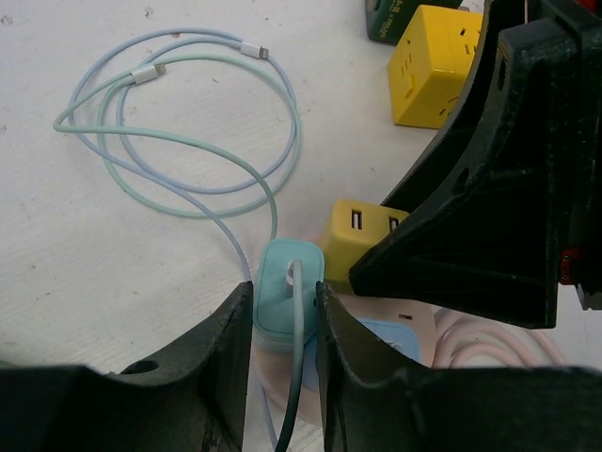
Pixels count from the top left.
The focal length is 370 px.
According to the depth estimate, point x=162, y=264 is twenty-one centimetres from the camera.
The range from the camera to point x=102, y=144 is twenty-three centimetres.
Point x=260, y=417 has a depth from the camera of twenty centimetres.
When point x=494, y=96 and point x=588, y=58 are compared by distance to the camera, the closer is point x=588, y=58.
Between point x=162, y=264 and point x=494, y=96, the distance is nineteen centimetres.
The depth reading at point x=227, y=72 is twenty-six centimetres.
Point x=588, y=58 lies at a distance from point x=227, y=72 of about twenty-three centimetres.
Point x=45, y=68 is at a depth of twenty-four centimetres.
